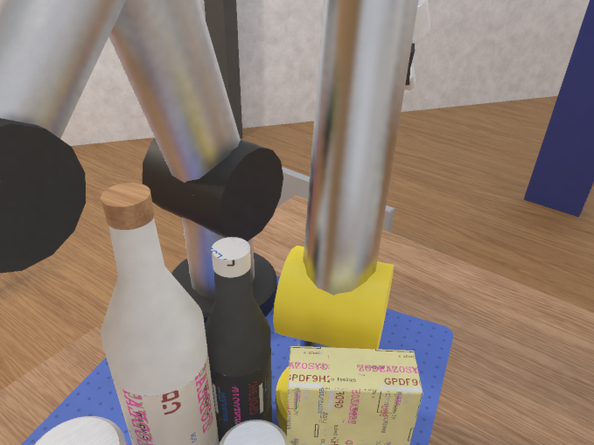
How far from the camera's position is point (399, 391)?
0.334 meters

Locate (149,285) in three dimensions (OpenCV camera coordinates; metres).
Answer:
(-0.101, 0.043, 0.334)

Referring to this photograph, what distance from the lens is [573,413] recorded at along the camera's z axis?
530mm

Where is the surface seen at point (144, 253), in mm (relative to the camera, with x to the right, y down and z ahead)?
(-100, 21, 321)

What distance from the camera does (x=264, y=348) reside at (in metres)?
0.422

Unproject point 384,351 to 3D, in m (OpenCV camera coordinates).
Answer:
(0.065, 0.096, 0.364)

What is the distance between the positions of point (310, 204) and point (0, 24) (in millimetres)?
243

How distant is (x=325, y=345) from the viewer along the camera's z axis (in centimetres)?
42.5

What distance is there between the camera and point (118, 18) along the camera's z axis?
39.3cm

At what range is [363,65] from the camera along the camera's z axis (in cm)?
32.0

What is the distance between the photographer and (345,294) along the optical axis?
15.55 inches

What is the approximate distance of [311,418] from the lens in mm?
352

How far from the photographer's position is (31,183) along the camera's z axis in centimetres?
35.0

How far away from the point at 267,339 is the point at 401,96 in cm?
22.8
